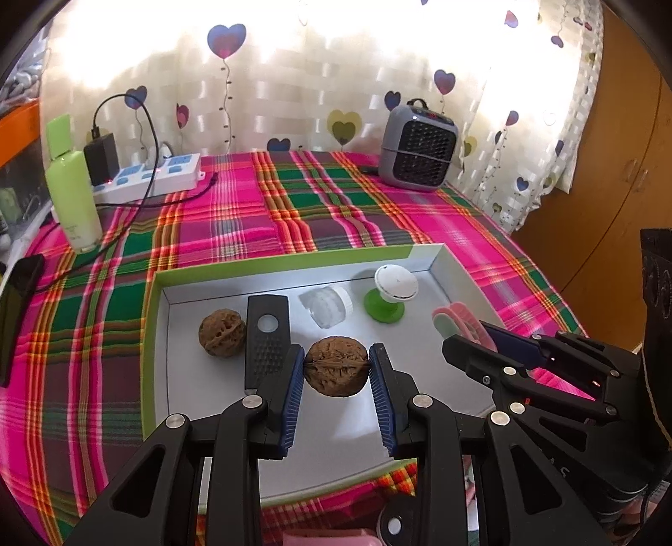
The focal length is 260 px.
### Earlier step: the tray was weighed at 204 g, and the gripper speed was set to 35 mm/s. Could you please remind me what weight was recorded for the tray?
204 g

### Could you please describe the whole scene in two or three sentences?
A black gripper holds a walnut above a shallow white tray with a green rim, which contains another walnut, a dark remote and a few small items. The tray sits on a bright pink plaid cloth, with a green bottle, a power strip and a small grey appliance behind it. Sheer curtains with hearts hang at the back, beside wooden cupboard doors.

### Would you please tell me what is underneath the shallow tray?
A colourful plaid cloth is underneath the tray.

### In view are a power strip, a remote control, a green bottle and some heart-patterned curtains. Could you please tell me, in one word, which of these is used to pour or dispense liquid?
Bottle

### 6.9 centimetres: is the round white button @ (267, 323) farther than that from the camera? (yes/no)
yes

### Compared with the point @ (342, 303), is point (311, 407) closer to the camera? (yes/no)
yes

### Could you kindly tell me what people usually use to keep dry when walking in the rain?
An umbrella or raincoat

